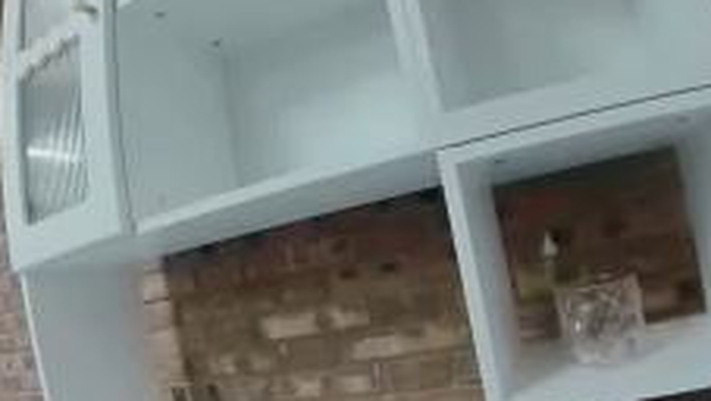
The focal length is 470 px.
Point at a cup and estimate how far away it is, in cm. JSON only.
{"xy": [596, 314], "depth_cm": 45.3}
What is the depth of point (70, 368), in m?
0.68
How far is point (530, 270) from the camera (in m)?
0.72
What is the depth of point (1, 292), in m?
1.14
